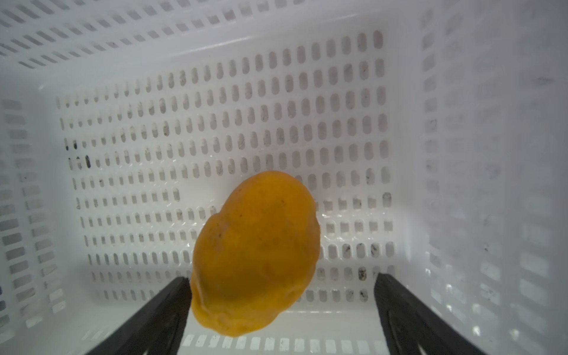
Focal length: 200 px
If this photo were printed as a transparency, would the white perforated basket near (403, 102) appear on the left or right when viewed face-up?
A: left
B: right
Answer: B: right
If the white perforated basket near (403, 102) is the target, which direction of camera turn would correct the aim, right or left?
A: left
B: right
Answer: B: right
